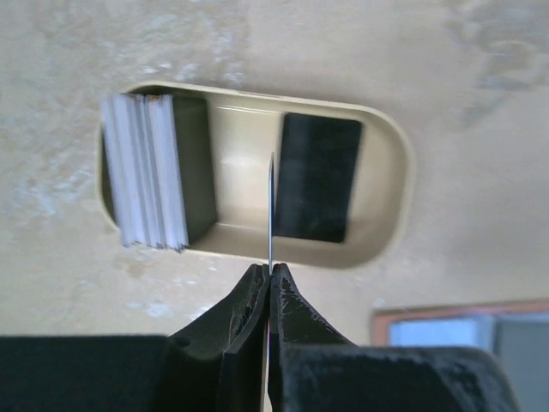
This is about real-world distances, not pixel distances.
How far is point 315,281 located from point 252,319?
0.641ft

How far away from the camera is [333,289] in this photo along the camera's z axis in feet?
0.91

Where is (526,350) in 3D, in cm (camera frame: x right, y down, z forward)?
(19.1, 11.0, 26.8)

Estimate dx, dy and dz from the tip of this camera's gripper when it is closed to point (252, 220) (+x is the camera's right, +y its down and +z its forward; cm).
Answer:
(-1.4, -1.6, 11.8)

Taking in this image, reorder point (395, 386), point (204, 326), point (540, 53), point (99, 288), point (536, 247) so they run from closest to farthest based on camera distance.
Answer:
point (395, 386) < point (204, 326) < point (540, 53) < point (536, 247) < point (99, 288)

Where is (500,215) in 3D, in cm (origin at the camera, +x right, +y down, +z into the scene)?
(16.2, 0.6, 25.5)

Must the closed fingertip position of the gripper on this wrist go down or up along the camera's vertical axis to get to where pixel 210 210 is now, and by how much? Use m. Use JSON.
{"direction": "up", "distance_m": 0.023}

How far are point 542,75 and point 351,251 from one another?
17.3 centimetres

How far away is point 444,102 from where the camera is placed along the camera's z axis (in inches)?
9.55

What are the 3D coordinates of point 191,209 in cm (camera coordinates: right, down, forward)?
(-4.9, 0.2, 22.3)

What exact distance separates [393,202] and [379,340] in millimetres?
111

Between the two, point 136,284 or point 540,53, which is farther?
point 136,284

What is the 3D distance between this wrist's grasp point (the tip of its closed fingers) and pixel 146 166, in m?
0.10

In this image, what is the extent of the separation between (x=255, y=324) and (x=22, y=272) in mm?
287

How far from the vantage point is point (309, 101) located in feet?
0.72

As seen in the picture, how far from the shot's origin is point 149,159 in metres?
0.21

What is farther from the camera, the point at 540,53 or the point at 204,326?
the point at 540,53

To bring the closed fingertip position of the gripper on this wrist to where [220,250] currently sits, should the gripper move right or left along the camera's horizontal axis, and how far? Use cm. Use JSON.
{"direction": "left", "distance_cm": 3.3}

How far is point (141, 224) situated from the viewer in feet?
0.70

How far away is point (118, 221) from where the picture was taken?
217mm

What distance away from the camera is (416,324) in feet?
0.90

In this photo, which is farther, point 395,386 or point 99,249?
point 99,249

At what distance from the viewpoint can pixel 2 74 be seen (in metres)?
0.26

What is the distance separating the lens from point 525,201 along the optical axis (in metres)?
0.25

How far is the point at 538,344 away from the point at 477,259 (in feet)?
0.27

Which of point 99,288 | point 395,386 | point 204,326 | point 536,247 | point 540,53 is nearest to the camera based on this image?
point 395,386

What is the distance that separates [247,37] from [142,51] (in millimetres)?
72
